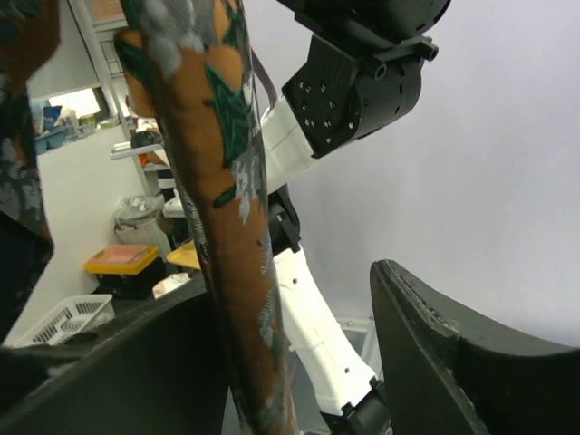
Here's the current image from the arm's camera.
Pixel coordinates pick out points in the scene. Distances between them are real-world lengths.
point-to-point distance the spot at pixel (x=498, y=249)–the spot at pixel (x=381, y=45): 503 mm
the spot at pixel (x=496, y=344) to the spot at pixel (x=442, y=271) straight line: 656 mm
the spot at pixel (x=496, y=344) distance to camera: 63 mm
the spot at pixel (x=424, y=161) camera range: 592 mm
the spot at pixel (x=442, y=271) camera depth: 672 mm
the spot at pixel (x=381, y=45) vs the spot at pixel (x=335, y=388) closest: the spot at pixel (x=381, y=45)
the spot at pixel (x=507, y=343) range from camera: 65 mm
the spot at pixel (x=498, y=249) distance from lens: 615 mm
